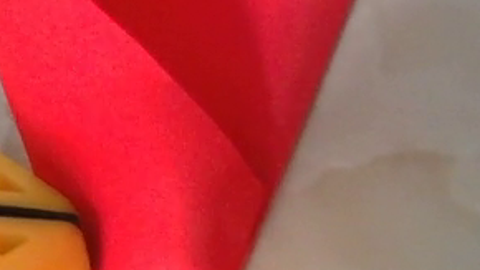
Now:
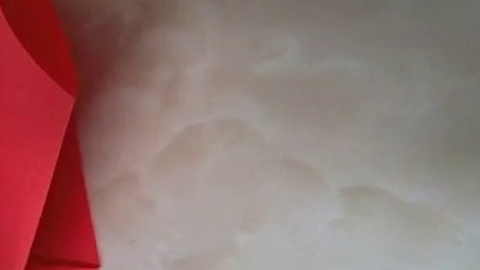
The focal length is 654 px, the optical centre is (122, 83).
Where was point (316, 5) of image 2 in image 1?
out of view
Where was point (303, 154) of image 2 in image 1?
out of view
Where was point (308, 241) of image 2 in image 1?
out of view
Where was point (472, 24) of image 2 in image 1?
out of view
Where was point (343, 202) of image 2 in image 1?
out of view
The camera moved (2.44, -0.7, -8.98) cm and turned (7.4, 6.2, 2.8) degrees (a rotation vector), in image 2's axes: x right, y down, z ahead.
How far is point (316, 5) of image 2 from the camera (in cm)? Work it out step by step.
Same point in image 1: out of view, so can't triangulate
Estimated depth ≈ 12.6 cm
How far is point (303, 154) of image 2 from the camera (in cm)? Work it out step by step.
Same point in image 1: out of view, so can't triangulate
Estimated depth ≈ 13.3 cm
